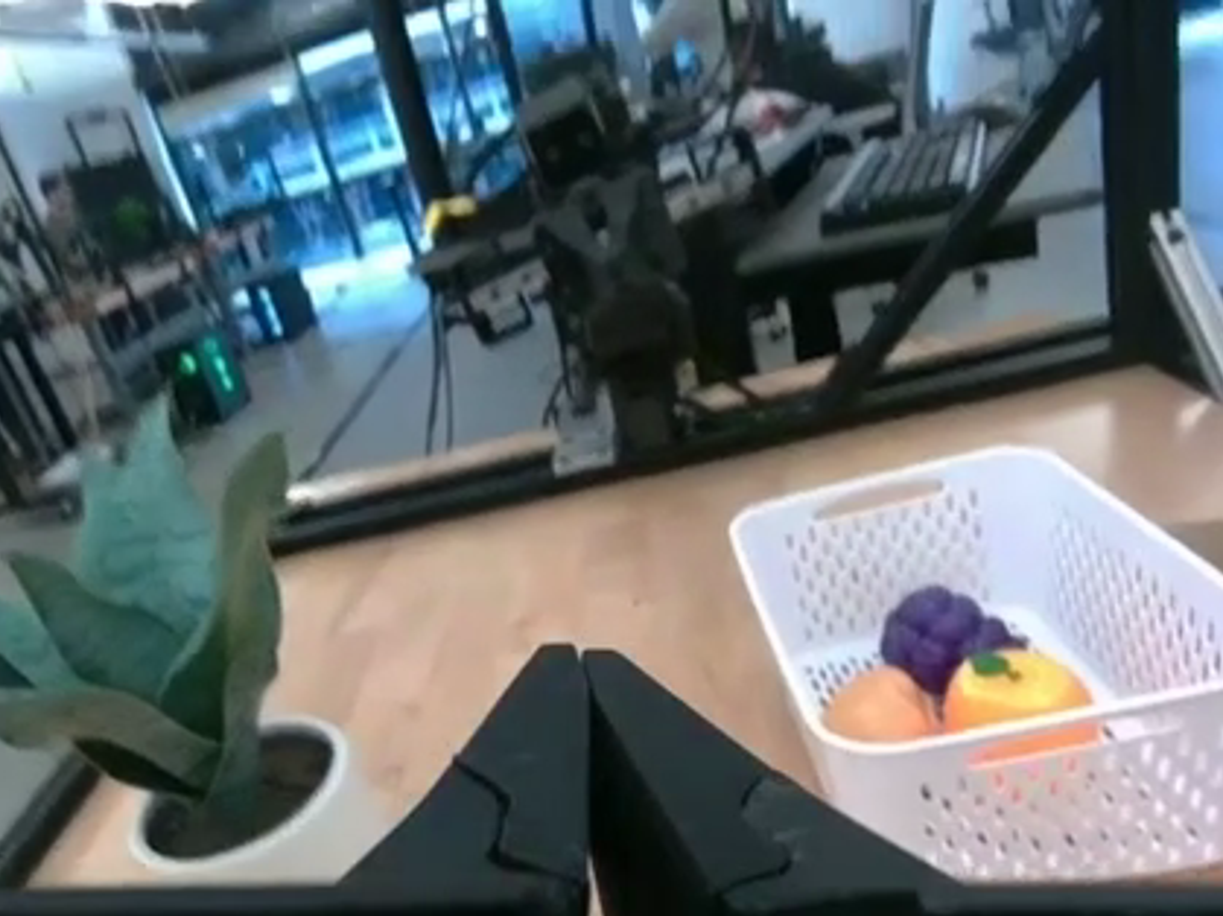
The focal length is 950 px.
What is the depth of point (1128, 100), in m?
0.599
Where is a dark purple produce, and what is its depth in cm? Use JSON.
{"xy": [941, 628], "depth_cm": 39.7}
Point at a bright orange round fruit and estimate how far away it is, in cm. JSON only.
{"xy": [1011, 687], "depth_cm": 35.3}
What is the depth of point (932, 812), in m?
0.302
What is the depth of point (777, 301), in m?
1.028
